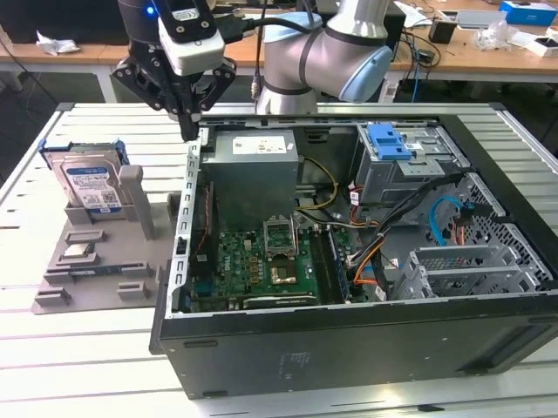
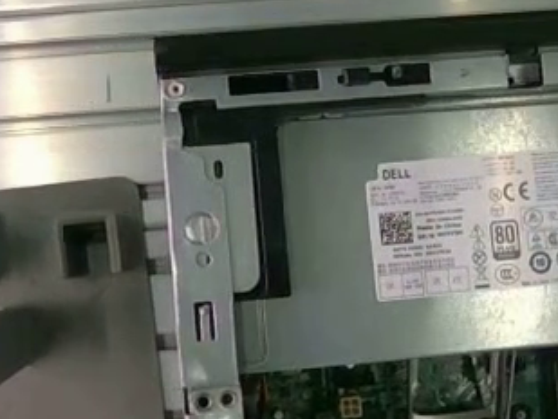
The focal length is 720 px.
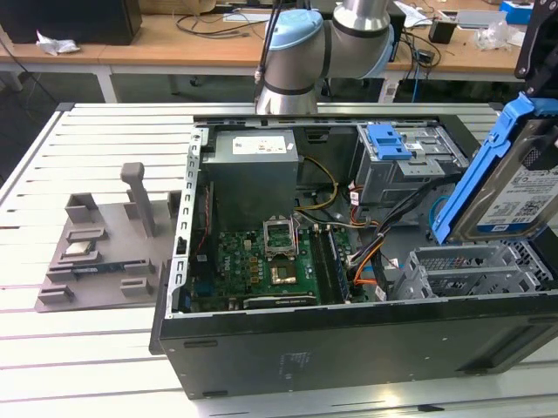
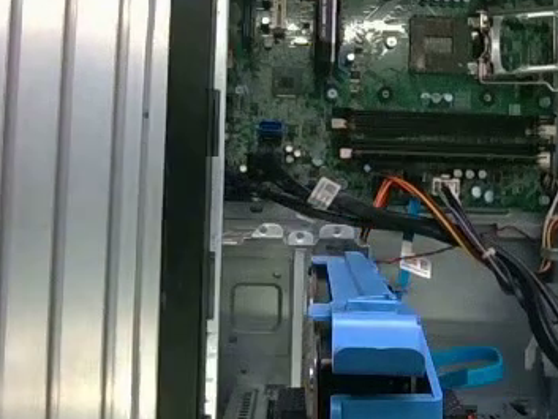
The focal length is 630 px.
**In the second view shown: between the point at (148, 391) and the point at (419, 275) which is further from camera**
The point at (148, 391)

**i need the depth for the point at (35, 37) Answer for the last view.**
About 18.5 inches

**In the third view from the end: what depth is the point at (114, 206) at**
About 14.4 inches

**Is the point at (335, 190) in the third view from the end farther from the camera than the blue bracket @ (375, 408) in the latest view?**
Yep

